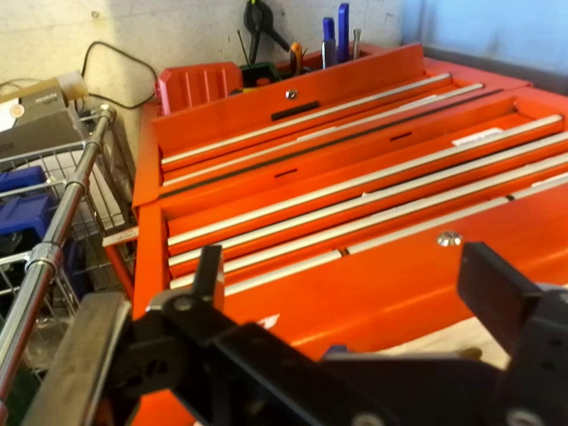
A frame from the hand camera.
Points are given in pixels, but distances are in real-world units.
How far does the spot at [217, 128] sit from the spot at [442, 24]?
Around 64 centimeters, point to point.
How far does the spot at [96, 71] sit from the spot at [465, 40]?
Around 91 centimeters, point to point.
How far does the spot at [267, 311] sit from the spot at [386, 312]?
Around 10 centimeters, point to point.
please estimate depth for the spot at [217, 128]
That's 82 centimeters.
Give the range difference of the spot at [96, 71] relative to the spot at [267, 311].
The spot at [96, 71] is farther by 76 centimeters.
